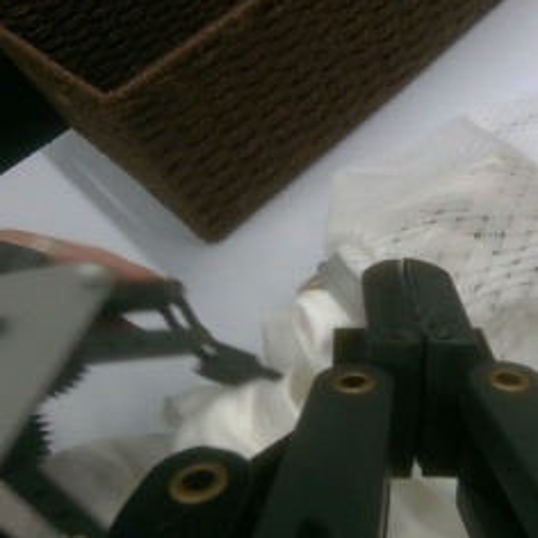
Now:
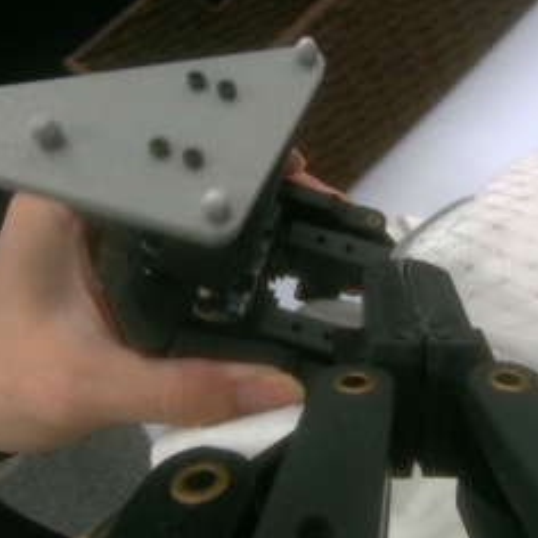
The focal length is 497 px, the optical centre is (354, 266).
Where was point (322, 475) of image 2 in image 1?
on the gripper
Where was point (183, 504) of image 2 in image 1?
on the gripper
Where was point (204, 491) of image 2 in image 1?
on the gripper
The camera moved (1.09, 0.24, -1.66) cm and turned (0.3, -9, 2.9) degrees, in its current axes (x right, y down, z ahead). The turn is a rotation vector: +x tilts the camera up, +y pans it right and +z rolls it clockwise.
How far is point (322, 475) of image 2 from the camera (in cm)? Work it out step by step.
In image 1: it moves with the camera, so can't triangulate
Depth ~ 5.4 cm
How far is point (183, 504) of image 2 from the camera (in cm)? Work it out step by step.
In image 1: it moves with the camera, so can't triangulate
Depth ~ 5.2 cm
